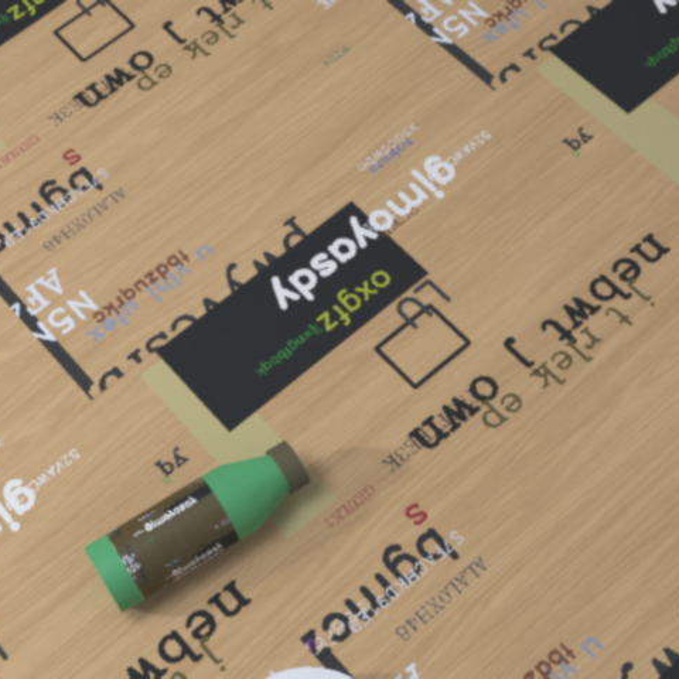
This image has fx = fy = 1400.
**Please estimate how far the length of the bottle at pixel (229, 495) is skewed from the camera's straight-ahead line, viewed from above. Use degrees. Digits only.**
61

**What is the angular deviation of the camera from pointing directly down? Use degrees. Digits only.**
27

